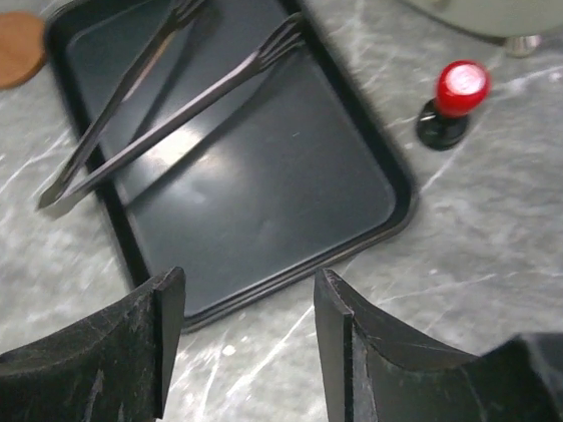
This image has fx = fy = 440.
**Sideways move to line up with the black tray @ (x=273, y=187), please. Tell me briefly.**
Around 0.012 metres right.

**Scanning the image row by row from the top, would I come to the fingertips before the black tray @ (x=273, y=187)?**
No.

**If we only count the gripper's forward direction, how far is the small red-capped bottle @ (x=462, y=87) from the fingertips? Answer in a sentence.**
I'd say 0.183 metres.

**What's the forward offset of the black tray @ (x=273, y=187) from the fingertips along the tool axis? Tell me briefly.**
Roughly 0.183 metres.

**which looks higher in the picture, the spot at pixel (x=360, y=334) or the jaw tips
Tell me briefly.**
The jaw tips are higher in the picture.

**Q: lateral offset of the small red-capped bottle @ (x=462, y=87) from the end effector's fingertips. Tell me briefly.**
About 0.140 metres right.

